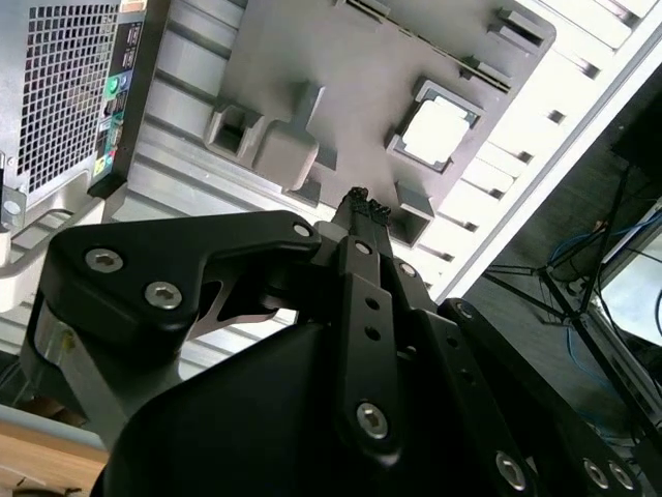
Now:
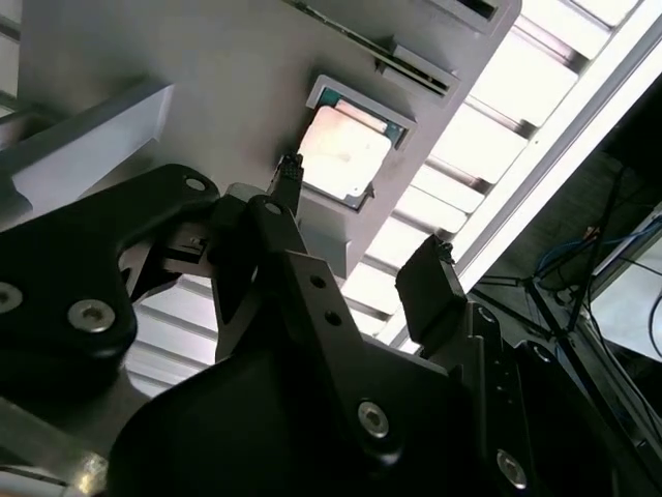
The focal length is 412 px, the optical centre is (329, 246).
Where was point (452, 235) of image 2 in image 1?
[501, 194]
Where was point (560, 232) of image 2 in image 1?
[571, 226]
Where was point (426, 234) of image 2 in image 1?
[483, 193]
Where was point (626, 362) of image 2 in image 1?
[637, 349]
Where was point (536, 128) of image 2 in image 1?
[563, 116]
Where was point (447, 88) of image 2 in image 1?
[510, 88]
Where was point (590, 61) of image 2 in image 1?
[600, 71]
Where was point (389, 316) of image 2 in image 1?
[452, 257]
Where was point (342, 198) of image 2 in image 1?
[433, 163]
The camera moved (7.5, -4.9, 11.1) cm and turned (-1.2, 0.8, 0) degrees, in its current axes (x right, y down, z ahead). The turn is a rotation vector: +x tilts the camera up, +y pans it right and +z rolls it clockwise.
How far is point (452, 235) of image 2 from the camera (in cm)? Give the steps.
Match in image 1: (501, 194)
Lens distortion: small
With the camera's turn undone = (501, 194) rotated by (1.2, -0.8, 0) degrees = (495, 186)
Shift in y = 186 - 235 = -49 px
Pixels from centre = 186 - 246 = -60 px
Depth = (focal length · move down - pixels from centre · move ahead) / shift = (412 · (-4.9) - (-60) · 11.1) / (-49) = (-2018.8 - (-666)) / (-49) = -1352.8 / (-49) = 27.6 cm
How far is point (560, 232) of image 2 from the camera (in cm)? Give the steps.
Match in image 1: (571, 226)
Lens distortion: small
With the camera's turn undone = (571, 226) rotated by (1.2, -0.8, 0) degrees = (564, 218)
Shift in y = 218 - 232 = -14 px
Pixels from centre = 218 - 246 = -28 px
Depth = (focal length · move down - pixels from centre · move ahead) / shift = (412 · (-4.9) - (-28) · 11.1) / (-14) = (-2018.8 - (-310.8)) / (-14) = -1708 / (-14) = 122.0 cm
